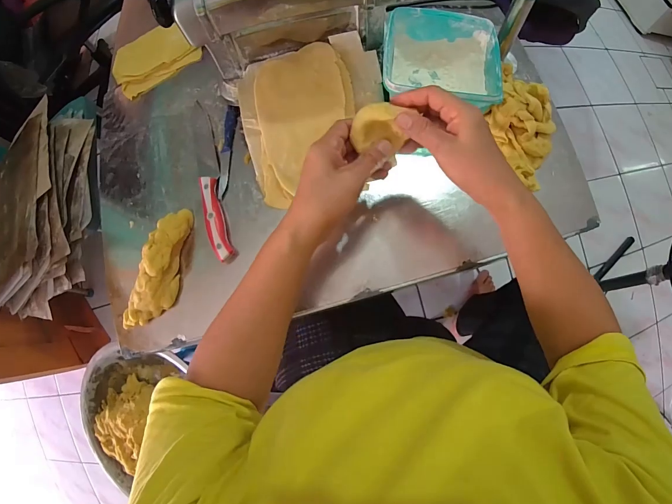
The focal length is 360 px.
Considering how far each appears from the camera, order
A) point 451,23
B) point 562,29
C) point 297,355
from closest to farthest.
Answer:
point 451,23 → point 297,355 → point 562,29

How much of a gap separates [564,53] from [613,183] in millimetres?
588

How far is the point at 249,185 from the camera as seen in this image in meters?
0.449

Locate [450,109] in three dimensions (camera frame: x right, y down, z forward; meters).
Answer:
(0.093, -0.119, 0.271)

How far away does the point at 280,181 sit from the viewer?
1.394ft

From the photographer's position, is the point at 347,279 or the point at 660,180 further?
the point at 660,180

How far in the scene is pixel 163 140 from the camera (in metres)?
0.470

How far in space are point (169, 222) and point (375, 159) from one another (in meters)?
0.272

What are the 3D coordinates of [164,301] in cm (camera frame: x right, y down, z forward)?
(-22.1, 6.1, 41.9)

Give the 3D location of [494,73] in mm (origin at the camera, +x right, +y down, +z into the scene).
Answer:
(185, -218, 364)

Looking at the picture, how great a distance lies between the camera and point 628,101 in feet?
3.512

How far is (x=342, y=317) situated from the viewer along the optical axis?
0.512 m

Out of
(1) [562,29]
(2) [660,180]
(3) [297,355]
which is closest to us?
(3) [297,355]

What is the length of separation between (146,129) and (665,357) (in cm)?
173.7

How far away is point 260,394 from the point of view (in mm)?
318

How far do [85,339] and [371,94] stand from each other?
4.170 feet

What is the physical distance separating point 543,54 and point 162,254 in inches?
58.62

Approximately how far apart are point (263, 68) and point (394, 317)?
16.33 inches

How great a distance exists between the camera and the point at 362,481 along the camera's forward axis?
0.567 feet

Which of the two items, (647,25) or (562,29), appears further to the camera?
(647,25)

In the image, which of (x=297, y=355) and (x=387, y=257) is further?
(x=297, y=355)

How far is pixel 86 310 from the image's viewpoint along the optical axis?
3.511 ft

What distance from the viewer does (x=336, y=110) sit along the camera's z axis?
0.396 meters
